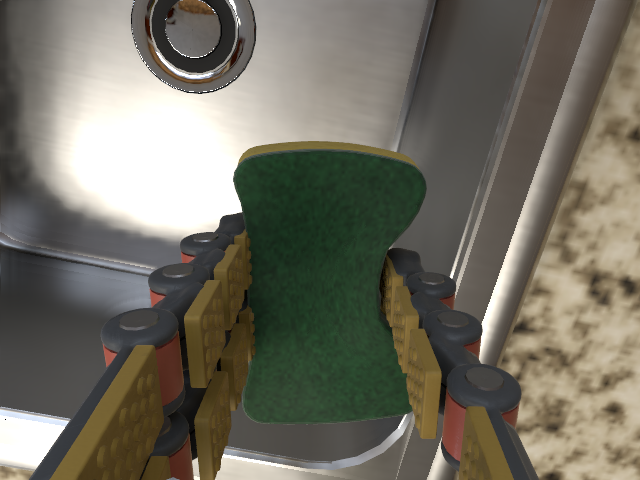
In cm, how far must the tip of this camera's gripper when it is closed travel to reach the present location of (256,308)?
2.1

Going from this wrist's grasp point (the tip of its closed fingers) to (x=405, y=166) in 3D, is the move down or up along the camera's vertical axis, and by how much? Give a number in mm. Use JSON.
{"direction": "up", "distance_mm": 41}

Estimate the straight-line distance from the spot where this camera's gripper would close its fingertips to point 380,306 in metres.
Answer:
0.03

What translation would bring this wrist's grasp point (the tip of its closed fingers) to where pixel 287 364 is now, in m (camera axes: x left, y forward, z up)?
(0.011, 0.008, -0.025)

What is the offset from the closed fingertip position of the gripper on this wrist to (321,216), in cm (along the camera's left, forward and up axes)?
(0.0, -0.7, 2.6)

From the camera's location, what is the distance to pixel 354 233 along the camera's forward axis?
0.16 metres

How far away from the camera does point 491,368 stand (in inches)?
4.34

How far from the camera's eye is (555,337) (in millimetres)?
263

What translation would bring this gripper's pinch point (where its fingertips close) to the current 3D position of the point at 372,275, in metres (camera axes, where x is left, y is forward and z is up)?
(-0.017, -0.004, 0.007)

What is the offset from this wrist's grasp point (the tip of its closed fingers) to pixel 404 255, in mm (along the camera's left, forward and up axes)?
(-29, 6, 13)

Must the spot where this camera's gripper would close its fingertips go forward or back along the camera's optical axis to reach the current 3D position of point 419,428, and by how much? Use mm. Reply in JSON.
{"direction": "back", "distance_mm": 51}

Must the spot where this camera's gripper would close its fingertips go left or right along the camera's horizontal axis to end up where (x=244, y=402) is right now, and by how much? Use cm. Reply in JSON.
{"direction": "left", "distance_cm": 2.7}

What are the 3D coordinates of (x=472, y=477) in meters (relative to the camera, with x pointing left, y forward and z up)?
(-0.028, 0.095, -0.044)

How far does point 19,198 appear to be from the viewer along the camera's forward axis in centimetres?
42.0

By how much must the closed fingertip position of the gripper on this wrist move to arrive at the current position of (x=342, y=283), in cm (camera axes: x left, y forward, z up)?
(-0.7, -0.1, 0.4)

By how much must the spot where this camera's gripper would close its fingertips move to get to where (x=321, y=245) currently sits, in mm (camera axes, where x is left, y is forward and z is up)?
(0, -4, 17)

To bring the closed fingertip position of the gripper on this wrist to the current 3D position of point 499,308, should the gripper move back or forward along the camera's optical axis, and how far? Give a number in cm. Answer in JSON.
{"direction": "forward", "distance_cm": 8.6}

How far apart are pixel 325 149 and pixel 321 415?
94 millimetres

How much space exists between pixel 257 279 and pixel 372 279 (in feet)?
0.12

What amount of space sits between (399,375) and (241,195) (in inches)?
3.23
